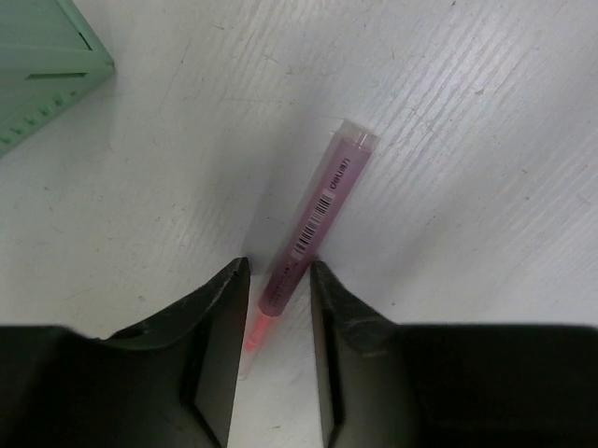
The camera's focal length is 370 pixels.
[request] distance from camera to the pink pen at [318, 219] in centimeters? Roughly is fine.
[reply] 14
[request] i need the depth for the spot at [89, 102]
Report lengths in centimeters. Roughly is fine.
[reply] 13
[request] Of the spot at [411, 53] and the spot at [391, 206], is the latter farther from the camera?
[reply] Yes.
